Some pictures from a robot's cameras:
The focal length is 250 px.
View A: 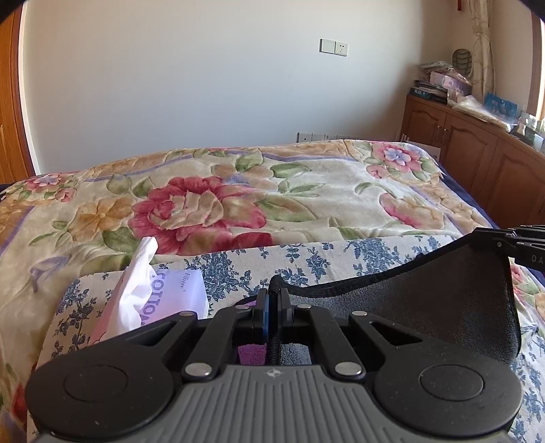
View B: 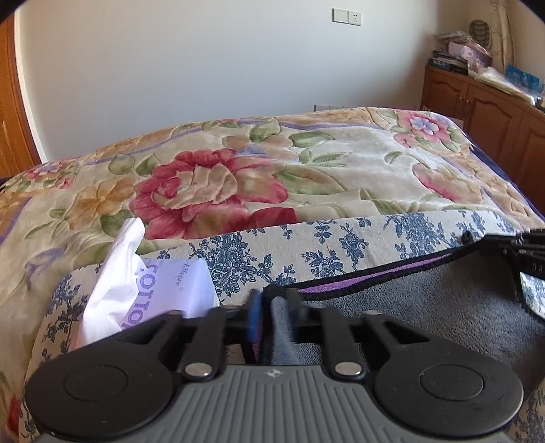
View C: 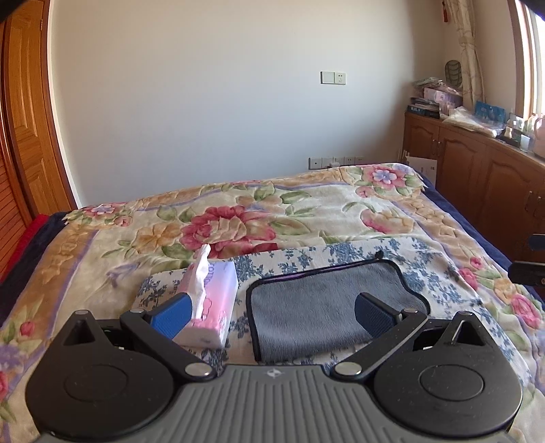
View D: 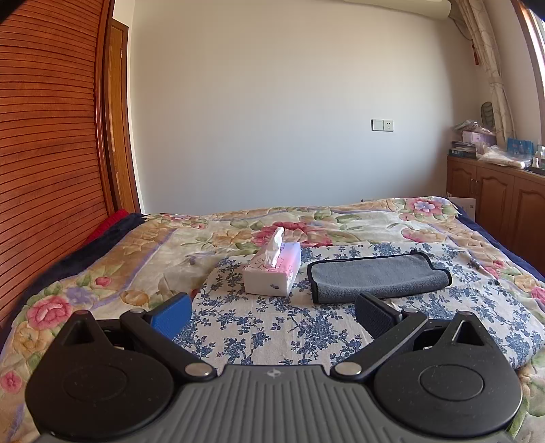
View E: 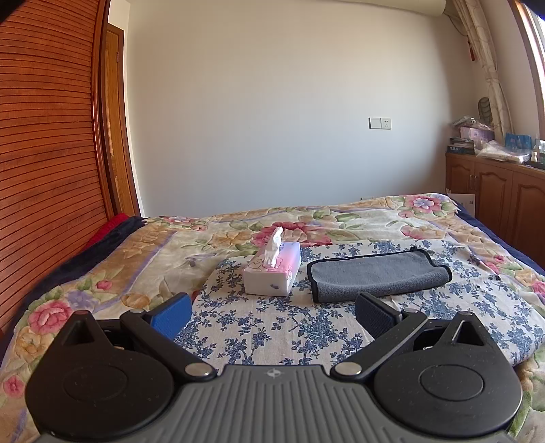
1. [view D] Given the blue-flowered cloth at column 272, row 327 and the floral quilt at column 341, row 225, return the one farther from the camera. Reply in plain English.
My answer is the floral quilt.
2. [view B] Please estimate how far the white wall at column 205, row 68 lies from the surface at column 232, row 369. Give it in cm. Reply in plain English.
Roughly 136.3 cm.
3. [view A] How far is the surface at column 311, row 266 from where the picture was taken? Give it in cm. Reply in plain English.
Roughly 32.6 cm from the viewpoint.
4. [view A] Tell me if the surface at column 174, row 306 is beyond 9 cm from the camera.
yes
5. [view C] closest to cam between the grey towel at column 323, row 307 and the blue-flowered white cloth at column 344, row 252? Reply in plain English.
I'd say the grey towel.
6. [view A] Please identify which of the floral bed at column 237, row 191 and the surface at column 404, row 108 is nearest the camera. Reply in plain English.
Looks like the floral bed at column 237, row 191.
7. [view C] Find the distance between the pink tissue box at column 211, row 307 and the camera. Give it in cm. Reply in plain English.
Roughly 35.8 cm from the viewpoint.
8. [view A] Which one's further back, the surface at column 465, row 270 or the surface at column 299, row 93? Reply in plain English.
The more distant is the surface at column 299, row 93.
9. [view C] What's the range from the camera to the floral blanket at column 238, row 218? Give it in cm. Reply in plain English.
It's 73.5 cm away.
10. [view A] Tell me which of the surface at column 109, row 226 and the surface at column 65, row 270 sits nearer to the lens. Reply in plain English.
Going with the surface at column 65, row 270.
